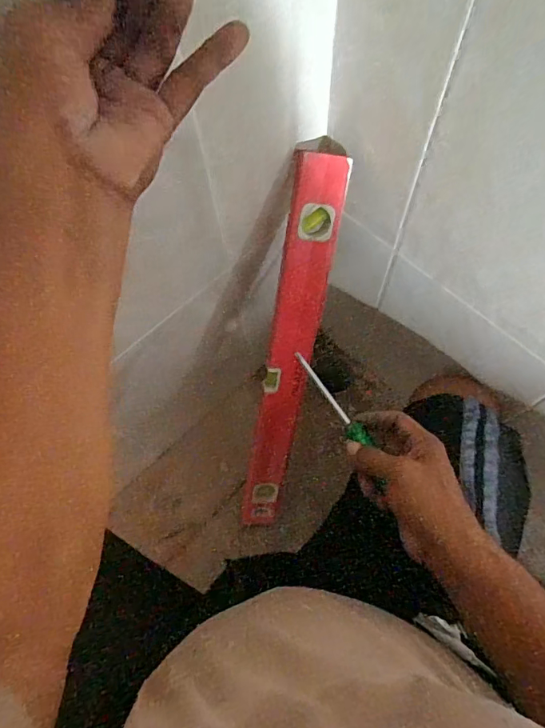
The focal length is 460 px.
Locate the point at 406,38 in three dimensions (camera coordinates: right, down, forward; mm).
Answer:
(113, -274, 390)

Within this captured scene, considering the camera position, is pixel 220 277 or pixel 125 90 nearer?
pixel 125 90

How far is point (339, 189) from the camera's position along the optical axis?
0.529 metres

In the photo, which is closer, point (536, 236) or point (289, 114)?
point (536, 236)

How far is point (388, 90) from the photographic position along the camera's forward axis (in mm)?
442

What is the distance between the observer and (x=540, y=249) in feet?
1.414

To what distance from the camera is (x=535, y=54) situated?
325mm

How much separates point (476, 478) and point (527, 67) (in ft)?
1.322

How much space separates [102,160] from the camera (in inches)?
9.12

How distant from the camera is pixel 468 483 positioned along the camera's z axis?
0.533m

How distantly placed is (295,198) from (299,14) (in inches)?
7.23

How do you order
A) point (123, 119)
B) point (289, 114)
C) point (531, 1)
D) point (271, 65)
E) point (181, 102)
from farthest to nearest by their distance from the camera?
1. point (289, 114)
2. point (271, 65)
3. point (531, 1)
4. point (181, 102)
5. point (123, 119)

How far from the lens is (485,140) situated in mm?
396

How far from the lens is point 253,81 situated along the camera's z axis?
0.416 m

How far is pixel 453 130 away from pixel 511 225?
10.5 centimetres

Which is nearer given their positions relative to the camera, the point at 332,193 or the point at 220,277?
the point at 332,193

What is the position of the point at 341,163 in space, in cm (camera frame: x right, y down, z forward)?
(7.7, -22.3, 51.3)

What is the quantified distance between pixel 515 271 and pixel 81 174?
42.4cm

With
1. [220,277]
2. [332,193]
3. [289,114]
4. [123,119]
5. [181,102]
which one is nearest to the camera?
[123,119]

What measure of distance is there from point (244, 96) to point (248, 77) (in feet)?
0.055

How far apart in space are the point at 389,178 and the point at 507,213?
142 mm

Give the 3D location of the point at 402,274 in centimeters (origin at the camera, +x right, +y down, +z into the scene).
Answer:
(18.2, -12.6, 64.4)

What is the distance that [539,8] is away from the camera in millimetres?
305
